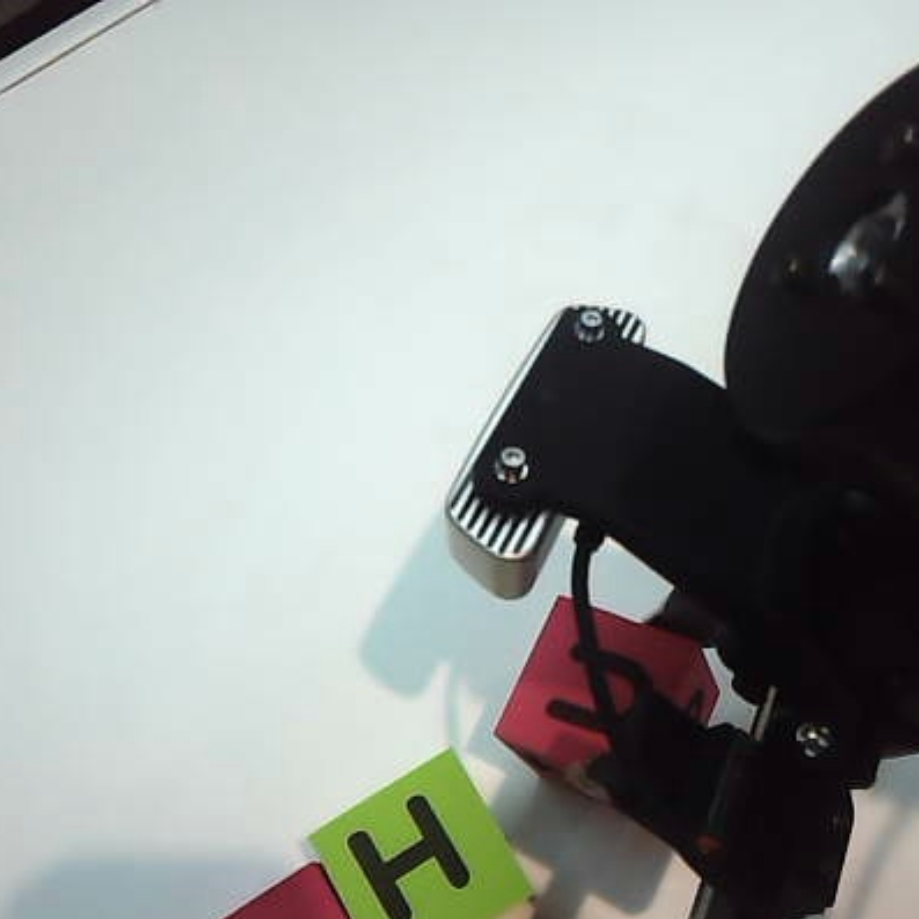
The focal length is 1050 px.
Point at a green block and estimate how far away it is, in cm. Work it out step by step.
Pixel: (420, 862)
Endpoints: (348, 909), (495, 821)
Span in pixels = sqrt((495 - 348)**2 + (909 - 821)**2) = 171 px
Actual span ~ 5.0 cm
Distance = focal length * actual span / span in pixels = 1050 * 5.0 / 171 = 30.7 cm
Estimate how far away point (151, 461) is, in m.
0.408
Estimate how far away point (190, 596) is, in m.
0.393
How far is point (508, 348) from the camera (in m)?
0.430
